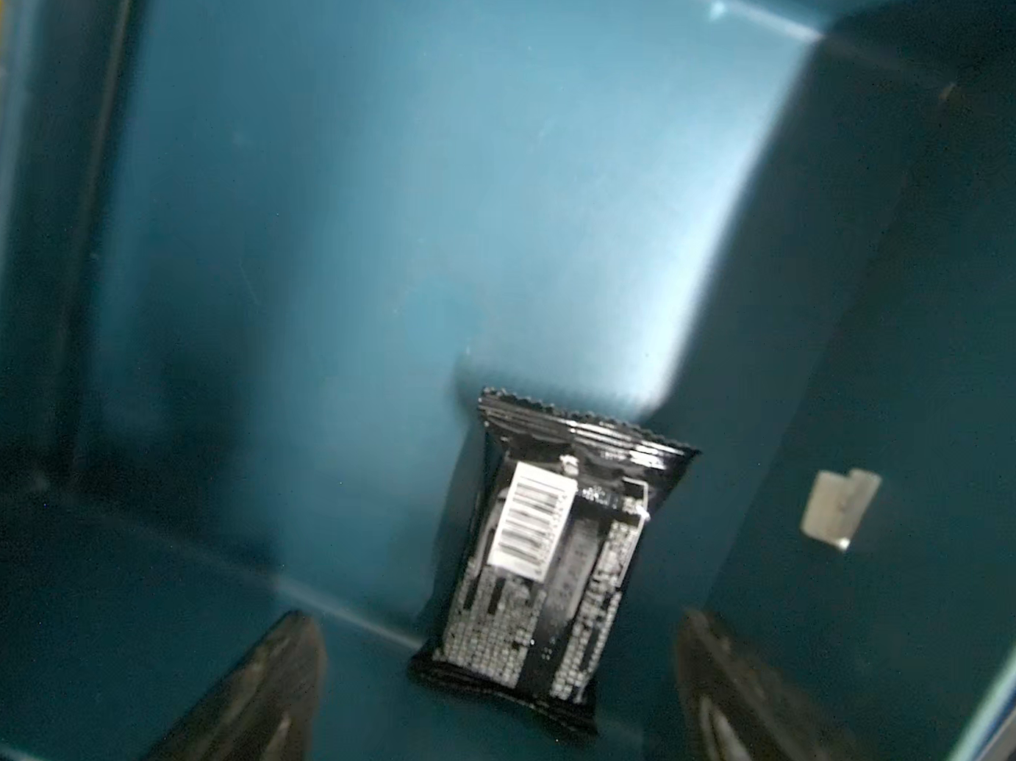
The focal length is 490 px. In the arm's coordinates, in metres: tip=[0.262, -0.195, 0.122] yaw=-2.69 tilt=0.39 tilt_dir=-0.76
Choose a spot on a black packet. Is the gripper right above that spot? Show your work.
Black packet: at (587, 472)
Going straight down, the gripper lands at: (514, 548)
Error right in the picture ≈ 0.018 m
Error up in the picture ≈ 0.019 m
Picture right, in the arm's axes = (cos(yaw), sin(yaw)) = (cos(-2.69), sin(-2.69)) = (-0.900, -0.436)
Picture up, in the arm's axes = (-sin(yaw), cos(yaw)) = (0.436, -0.900)
Move = error right × picture right + error up × picture up = 0.018 × (-0.900, -0.436) + 0.019 × (0.436, -0.900) = (-0.008, -0.025) m
New position = tip + move = (0.262, -0.195) + (-0.008, -0.025) = (0.254, -0.220) m
Length of the move = √((-0.008)² + (-0.025)²) = 0.026 m
Lined up (within 0.02 m)? 0.026 ≥ 0.02, so no
